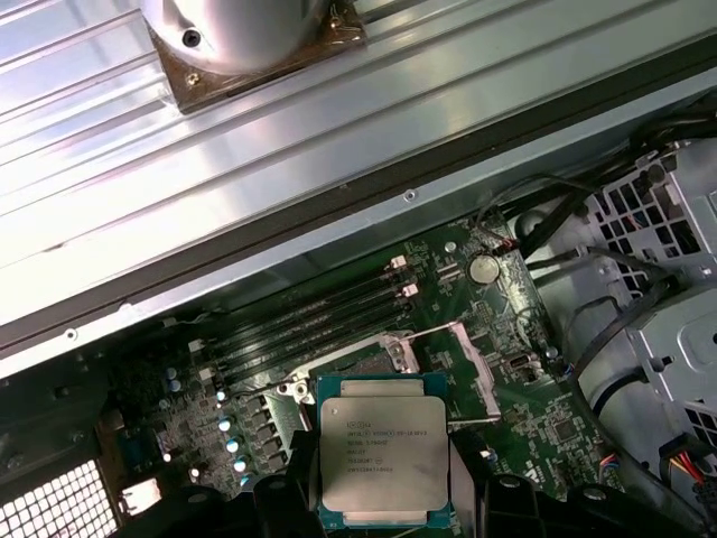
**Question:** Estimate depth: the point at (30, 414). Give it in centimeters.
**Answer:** 20.5 centimetres

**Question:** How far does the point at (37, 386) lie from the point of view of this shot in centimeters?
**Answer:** 21.1 centimetres

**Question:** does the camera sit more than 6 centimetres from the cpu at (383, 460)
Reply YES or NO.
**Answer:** YES

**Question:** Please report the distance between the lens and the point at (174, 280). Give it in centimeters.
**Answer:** 16.5 centimetres

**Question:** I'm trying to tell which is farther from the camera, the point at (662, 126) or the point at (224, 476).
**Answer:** The point at (224, 476)

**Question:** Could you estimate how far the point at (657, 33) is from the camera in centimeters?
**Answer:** 32.7 centimetres

